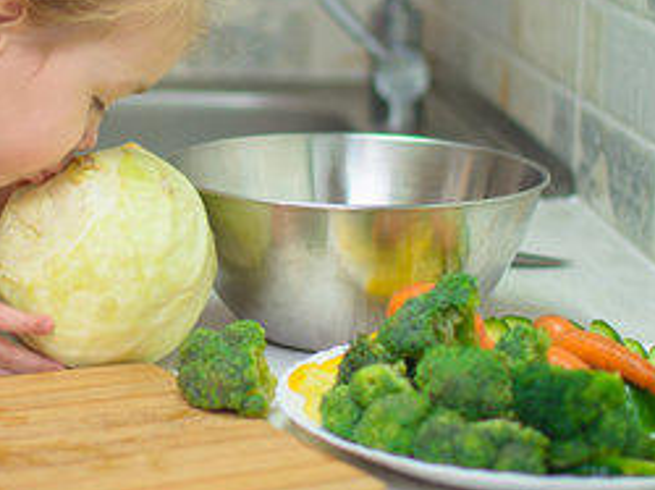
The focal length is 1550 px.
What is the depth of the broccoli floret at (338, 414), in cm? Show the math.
Opposite edges: (343, 384), (343, 438)
Actual size ≈ 3.7 cm
Apparent size = 438 - 384 = 54 px
Distance from the camera = focal length × actual size / apparent size = 1550 × 3.7 / 54 = 106.2 cm
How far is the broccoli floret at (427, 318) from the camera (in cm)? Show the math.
Opposite edges: (376, 334), (479, 305)
Actual size ≈ 7.8 cm
Apparent size = √((479 - 376)² + (334 - 305)²) = 107 px
Distance from the camera = focal length × actual size / apparent size = 1550 × 7.8 / 107 = 113.0 cm
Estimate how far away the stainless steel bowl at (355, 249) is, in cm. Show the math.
Opposite edges: (181, 172), (547, 172)
Actual size ≈ 30.7 cm
Apparent size = 547 - 181 = 366 px
Distance from the camera = focal length × actual size / apparent size = 1550 × 30.7 / 366 = 130.0 cm
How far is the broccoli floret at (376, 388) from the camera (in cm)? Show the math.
Opposite edges: (350, 392), (404, 373)
Actual size ≈ 4.0 cm
Apparent size = √((404 - 350)² + (392 - 373)²) = 57 px
Distance from the camera = focal length × actual size / apparent size = 1550 × 4.0 / 57 = 108.8 cm
